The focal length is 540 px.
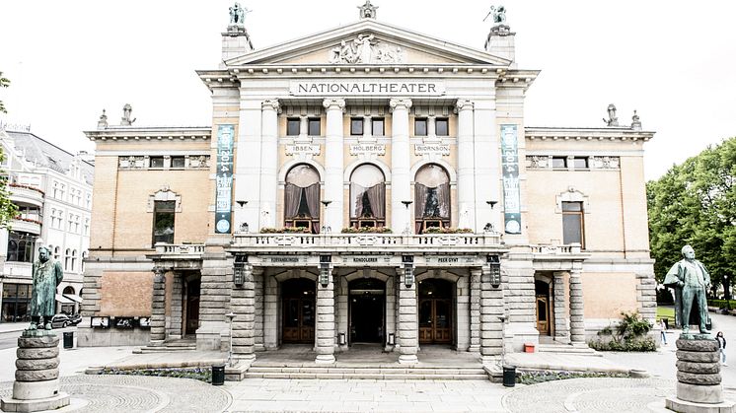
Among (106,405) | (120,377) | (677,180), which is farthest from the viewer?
(677,180)

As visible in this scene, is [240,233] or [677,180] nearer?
[240,233]

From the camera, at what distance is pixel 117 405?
18828mm

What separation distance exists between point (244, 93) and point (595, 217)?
24250mm

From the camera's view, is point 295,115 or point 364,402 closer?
point 364,402

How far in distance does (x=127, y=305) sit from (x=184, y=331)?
189 inches

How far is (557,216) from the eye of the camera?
3653cm

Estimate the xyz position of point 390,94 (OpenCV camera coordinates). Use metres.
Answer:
(1.31, -6.64, 32.09)

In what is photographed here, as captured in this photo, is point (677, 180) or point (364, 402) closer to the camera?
point (364, 402)

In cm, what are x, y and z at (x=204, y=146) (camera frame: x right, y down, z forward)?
(-1117, -412, 3719)

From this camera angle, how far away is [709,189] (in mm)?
53000

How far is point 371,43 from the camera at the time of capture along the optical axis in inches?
1288

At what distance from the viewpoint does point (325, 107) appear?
32.5 metres

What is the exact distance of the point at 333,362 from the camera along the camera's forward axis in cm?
2619

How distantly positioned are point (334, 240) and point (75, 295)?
48276 mm

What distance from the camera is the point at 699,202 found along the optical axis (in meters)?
53.4

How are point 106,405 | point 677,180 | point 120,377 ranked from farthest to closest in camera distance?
point 677,180
point 120,377
point 106,405

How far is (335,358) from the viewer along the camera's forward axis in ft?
90.6

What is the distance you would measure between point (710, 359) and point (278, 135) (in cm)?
2440

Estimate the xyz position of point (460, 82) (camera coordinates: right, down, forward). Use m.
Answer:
(5.51, -7.43, 32.50)

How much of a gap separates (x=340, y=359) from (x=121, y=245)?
18.5m

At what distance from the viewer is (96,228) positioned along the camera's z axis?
36.7m

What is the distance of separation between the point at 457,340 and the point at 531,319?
4468 millimetres
